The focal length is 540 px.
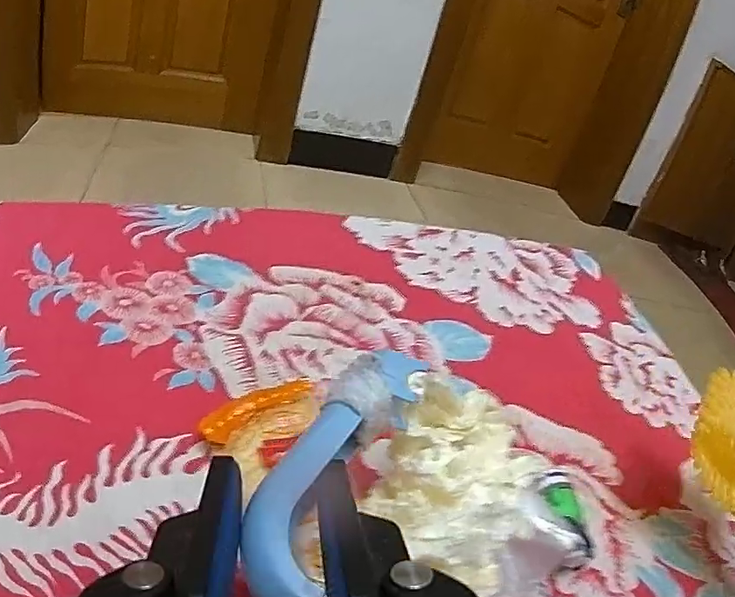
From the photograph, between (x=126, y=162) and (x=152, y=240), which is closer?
(x=152, y=240)

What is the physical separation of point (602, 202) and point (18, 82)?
2.22 meters

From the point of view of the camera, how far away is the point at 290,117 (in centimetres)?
159.0

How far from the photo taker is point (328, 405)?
0.12 m

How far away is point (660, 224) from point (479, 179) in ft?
3.02

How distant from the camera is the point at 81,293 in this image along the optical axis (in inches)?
9.06

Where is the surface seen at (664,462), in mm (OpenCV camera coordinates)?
(169, 86, 256)

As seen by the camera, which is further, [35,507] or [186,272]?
[186,272]

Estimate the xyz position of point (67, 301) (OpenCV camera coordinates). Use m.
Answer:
(-0.140, 0.000, 0.223)

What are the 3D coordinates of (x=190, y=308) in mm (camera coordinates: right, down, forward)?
(-84, 4, 244)

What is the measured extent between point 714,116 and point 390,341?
231.0 centimetres

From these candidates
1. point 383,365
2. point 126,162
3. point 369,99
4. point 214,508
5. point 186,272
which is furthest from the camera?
point 369,99

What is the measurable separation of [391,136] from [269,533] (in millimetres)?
1726

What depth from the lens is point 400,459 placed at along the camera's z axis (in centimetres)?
14.4

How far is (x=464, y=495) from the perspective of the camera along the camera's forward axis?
14.1 cm

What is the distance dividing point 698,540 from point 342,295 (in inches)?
9.28

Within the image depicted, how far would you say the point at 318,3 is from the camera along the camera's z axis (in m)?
1.37

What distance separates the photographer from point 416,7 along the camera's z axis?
4.710 ft

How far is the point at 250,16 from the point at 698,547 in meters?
1.75

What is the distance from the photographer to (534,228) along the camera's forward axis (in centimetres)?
185.6

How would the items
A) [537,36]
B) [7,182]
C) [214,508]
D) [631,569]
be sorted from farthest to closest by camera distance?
[537,36] → [7,182] → [631,569] → [214,508]

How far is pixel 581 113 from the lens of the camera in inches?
80.96
